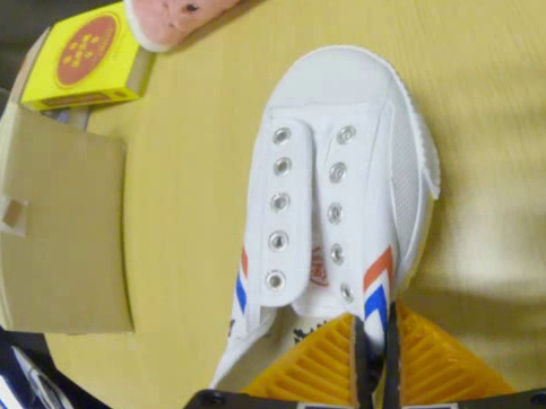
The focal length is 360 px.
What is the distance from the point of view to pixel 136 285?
1.248 feet

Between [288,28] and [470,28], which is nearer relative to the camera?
[470,28]

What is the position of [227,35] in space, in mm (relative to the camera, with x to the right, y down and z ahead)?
(-62, -207, 364)

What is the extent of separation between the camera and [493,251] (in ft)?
0.57

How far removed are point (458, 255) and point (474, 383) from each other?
0.388 feet

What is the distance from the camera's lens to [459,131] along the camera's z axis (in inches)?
7.64

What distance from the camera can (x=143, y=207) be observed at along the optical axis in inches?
15.20

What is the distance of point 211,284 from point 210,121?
170mm

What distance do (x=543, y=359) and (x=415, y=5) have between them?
0.31 metres

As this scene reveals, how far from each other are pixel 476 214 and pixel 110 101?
47.5cm

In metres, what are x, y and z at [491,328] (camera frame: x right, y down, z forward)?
(0.115, 0.087, 0.170)

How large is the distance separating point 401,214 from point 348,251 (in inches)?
1.06

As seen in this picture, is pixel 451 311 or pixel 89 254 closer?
pixel 451 311

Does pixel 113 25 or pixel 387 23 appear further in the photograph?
pixel 113 25

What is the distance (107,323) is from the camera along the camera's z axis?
35.8 centimetres

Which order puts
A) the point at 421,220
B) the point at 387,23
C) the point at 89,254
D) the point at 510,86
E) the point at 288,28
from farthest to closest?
the point at 89,254 → the point at 288,28 → the point at 387,23 → the point at 510,86 → the point at 421,220

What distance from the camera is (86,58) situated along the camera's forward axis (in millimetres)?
454

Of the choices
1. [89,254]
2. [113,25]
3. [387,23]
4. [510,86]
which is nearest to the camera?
[510,86]

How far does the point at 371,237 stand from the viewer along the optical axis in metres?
0.13

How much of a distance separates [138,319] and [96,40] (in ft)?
1.43

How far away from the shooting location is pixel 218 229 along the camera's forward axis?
11.96 inches

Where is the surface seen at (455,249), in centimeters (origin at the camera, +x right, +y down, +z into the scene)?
(10.1, 3.2, 18.8)

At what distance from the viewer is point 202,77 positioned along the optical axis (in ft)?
1.22
